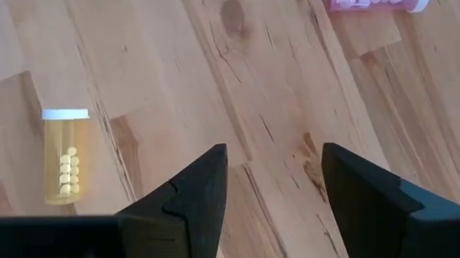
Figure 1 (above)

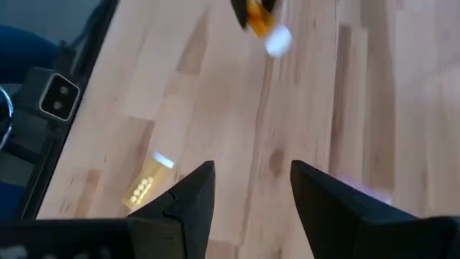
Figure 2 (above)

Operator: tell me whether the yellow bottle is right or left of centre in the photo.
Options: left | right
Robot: left
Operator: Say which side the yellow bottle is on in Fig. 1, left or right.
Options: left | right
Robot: left
